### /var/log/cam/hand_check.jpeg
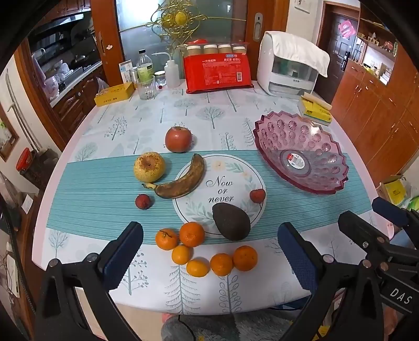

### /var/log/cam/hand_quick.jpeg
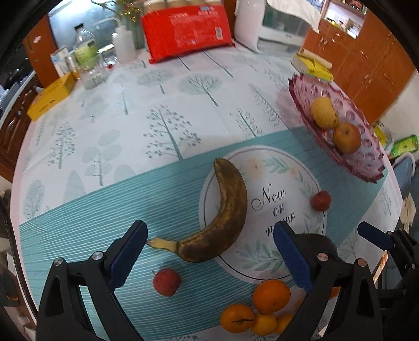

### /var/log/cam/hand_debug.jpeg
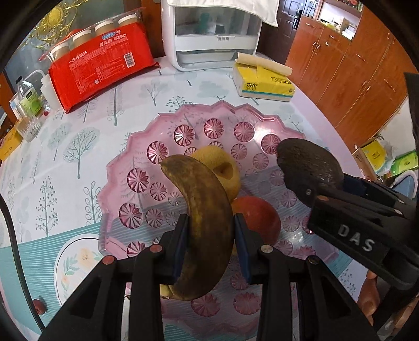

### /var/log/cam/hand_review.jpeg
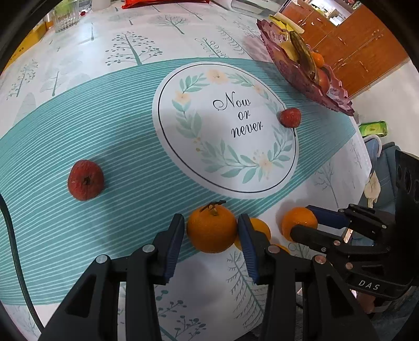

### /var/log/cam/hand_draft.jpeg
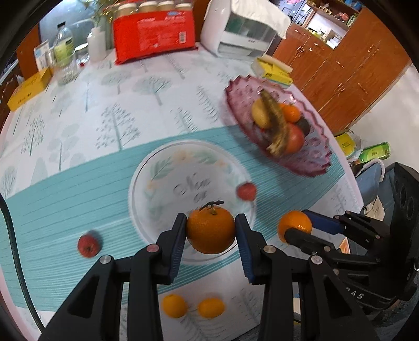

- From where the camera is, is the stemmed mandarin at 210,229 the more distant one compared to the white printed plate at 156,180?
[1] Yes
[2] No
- 2
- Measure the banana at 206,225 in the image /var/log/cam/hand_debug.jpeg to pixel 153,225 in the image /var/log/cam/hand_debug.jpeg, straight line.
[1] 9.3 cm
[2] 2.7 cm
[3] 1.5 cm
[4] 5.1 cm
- 1
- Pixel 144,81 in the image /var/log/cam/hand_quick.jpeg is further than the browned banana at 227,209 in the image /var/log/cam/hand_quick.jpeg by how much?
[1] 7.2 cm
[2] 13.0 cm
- 2
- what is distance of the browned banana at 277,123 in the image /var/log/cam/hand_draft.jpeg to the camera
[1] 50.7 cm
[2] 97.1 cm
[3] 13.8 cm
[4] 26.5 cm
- 4
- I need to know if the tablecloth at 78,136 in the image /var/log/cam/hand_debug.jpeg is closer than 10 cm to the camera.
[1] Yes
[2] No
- 2
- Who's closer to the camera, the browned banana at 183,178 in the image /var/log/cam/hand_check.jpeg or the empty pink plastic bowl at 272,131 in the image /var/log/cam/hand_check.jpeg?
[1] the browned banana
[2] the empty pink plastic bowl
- 1
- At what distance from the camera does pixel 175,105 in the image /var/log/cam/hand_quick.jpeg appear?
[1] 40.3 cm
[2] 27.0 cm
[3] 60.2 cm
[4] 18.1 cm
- 2
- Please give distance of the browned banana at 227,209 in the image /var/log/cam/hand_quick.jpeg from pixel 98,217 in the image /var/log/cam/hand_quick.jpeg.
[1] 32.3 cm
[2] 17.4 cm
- 2
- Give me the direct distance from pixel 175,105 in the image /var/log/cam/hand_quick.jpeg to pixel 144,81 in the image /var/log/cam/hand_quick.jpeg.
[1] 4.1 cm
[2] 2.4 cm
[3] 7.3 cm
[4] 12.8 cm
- 4
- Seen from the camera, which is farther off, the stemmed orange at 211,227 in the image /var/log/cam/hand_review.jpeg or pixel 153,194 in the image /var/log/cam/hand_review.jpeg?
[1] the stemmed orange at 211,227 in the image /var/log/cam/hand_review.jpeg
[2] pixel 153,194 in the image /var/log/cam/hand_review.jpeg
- 2
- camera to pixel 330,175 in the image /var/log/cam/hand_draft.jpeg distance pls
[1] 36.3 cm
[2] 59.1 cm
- 1
